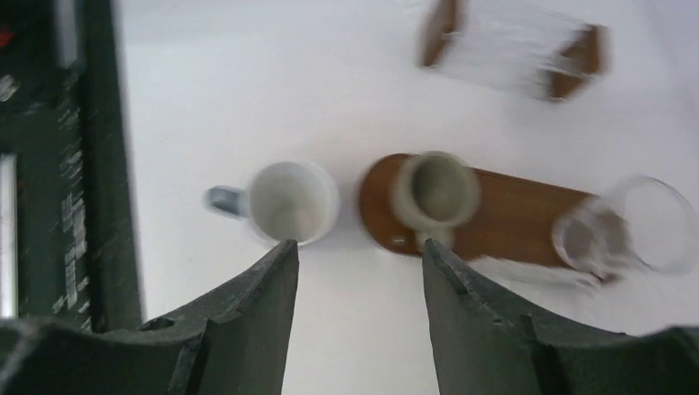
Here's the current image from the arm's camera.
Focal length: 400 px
> closer one? point column 123, row 53 / point column 691, row 230
Reply in plain English.
Point column 123, row 53 sits closer.
> distance camera point column 521, row 220
[cm] Reply in plain English.
Its depth is about 40.2 centimeters.
> What's the camera's distance to point column 134, row 229 in cm? Reply in plain English.
The camera is 35.3 centimeters from point column 134, row 229.
> depth from camera for point column 138, row 17
[cm] Reply in plain English.
41.1 centimeters.
> What's the straight distance from point column 123, row 53 over to point column 138, row 17 in cm? Reply in plain English.
Approximately 4.5 centimeters.
> Report the depth value at point column 149, row 357. [cm] Reply in plain English.
Around 4.7 centimeters.
> Looking at this photo, what's the depth of point column 16, row 44 in cm? Reply in plain English.
The camera is 37.2 centimeters from point column 16, row 44.
> Point column 16, row 44 is how far from point column 134, row 229 in cm? Reply in plain English.
Best guess: 20.5 centimeters.
